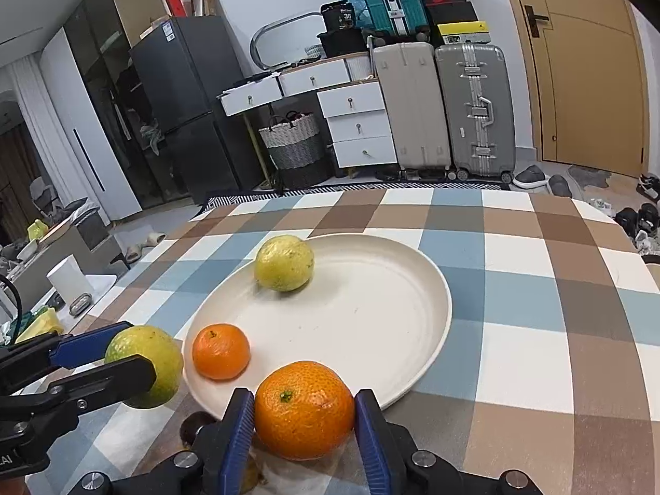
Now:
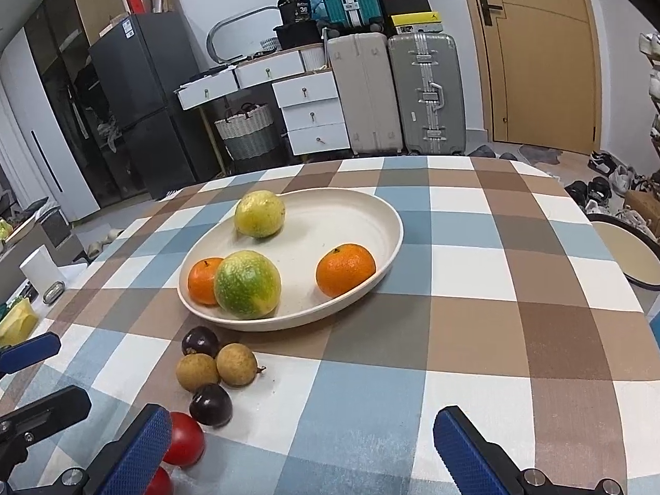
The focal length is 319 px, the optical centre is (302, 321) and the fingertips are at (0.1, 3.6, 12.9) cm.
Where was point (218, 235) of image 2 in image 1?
[238, 283]
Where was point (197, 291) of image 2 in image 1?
[201, 365]
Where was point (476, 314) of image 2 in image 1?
[526, 432]
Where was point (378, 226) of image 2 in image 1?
[421, 290]
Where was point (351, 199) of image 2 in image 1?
[390, 250]
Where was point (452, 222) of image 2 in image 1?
[509, 288]
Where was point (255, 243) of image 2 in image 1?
[277, 297]
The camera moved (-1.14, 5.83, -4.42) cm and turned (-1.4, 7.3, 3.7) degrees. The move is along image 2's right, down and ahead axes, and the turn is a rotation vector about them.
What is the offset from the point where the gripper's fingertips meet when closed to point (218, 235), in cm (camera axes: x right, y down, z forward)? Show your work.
Same point in image 1: (238, 283)
Lens distortion: too large to triangulate
Estimated depth ≈ 34.1 cm
Right of the camera ≈ -9.5 cm
Down from the camera ≈ -9.7 cm
Offset = (right, down, depth) − fingertips = (-9.5, -9.7, 34.1) − (0.1, 3.6, 12.9) = (-9.6, -13.3, 21.2) cm
Between the fingers? no
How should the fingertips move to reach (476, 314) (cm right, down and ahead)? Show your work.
Same point in image 1: (526, 432)
Lens distortion: too large to triangulate
Estimated depth ≈ 20.5 cm
Right of the camera ≈ 12.5 cm
Down from the camera ≈ -0.5 cm
Offset = (right, down, depth) − fingertips = (12.5, -0.5, 20.5) − (0.1, 3.6, 12.9) = (12.4, -4.1, 7.6) cm
Between the fingers? no
